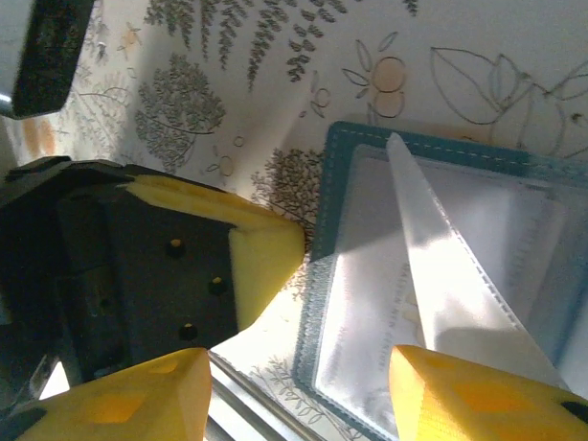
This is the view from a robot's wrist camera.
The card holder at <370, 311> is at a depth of 0.125 m.
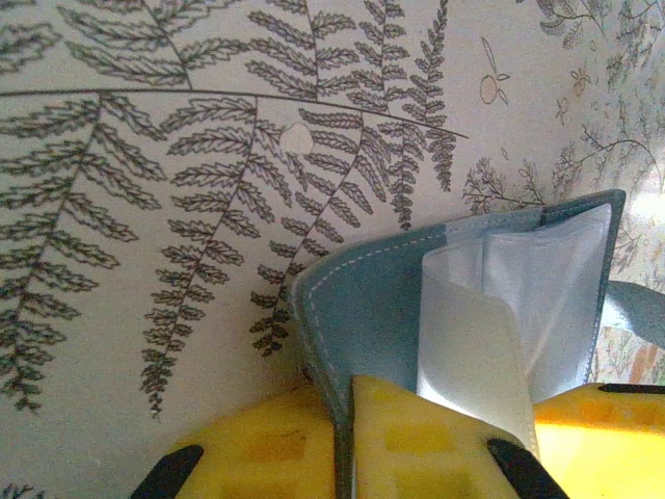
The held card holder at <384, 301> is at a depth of 0.095 m.
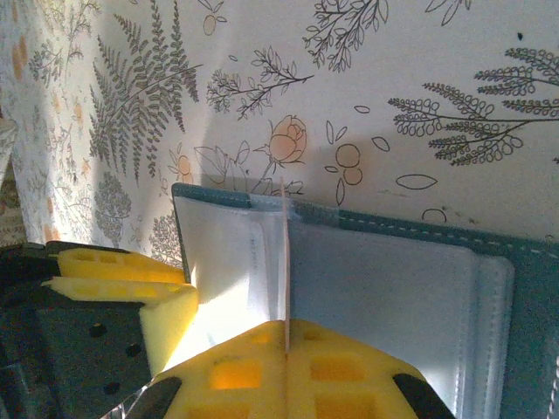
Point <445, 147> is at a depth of 0.088 m.
